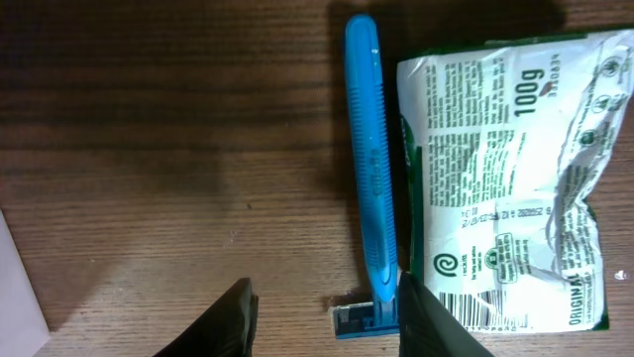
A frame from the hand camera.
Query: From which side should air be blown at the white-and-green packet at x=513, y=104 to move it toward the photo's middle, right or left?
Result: right
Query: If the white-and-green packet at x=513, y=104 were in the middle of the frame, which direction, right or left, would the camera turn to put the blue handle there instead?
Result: left
